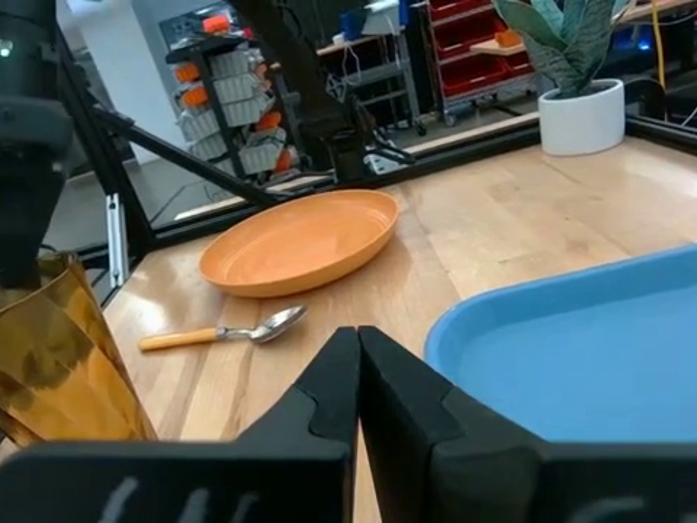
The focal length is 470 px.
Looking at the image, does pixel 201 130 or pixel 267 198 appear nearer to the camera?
pixel 267 198

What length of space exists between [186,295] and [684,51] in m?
3.904

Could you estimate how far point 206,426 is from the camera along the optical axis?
0.331 metres

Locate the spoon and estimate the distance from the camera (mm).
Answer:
(227,334), 433 mm

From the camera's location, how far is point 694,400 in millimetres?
262

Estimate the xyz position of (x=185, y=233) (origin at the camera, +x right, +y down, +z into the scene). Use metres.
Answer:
(-0.257, -0.045, 0.716)

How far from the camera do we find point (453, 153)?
27.59 inches

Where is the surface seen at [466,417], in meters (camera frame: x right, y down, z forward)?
(0.016, 0.021, 0.065)

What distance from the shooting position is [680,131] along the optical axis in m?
0.557

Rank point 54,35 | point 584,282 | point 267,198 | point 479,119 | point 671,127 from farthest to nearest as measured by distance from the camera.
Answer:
1. point 479,119
2. point 267,198
3. point 671,127
4. point 584,282
5. point 54,35

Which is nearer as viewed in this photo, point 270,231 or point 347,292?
point 347,292

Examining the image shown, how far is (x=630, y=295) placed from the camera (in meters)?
0.349

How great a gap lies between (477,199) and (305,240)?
0.700ft

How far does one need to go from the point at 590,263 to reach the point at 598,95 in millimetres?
290

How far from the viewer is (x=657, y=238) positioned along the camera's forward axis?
1.339 feet

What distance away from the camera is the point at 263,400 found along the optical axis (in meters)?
0.343

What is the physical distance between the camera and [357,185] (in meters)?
0.702

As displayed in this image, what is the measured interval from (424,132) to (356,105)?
3202mm
